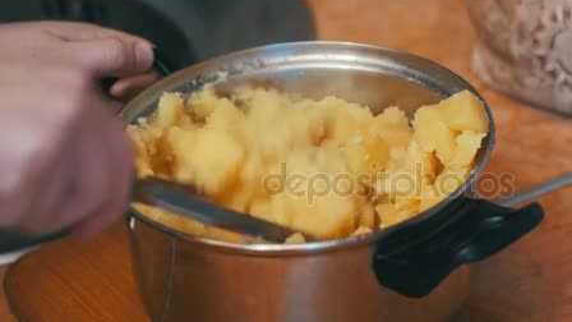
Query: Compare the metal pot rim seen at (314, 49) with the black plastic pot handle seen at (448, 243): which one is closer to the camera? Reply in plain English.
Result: The black plastic pot handle is closest.
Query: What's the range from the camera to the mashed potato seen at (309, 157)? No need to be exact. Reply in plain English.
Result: About 0.73 m from the camera.
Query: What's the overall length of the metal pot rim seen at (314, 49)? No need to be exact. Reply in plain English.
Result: I'd guess 0.21 m.
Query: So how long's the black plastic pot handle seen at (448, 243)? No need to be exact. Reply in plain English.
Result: Looks like 0.08 m.
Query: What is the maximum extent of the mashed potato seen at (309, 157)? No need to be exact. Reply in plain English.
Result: 0.18 m end to end.
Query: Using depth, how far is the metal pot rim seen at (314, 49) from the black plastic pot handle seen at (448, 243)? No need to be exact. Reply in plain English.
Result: ~0.19 m
